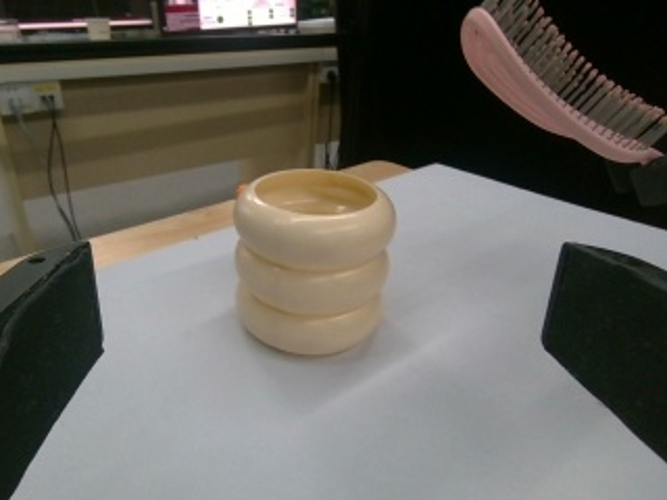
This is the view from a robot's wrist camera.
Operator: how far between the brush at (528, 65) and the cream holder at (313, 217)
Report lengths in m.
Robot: Estimated: 0.129m.
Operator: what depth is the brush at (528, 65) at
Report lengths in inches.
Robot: About 8.5in from the camera.
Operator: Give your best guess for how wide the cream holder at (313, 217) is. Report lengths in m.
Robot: 0.098m or so.
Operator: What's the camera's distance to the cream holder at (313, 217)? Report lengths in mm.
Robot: Somewhere near 257mm.
